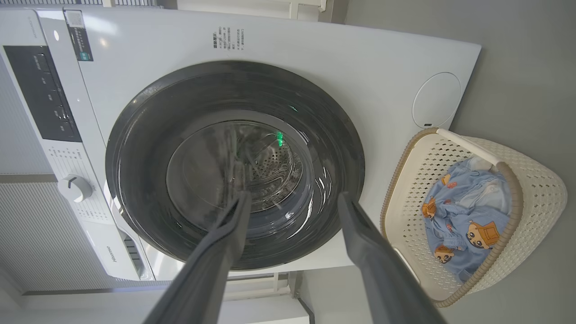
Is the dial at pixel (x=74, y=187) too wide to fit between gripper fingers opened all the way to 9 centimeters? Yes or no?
no
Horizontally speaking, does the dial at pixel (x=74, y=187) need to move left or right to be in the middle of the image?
right
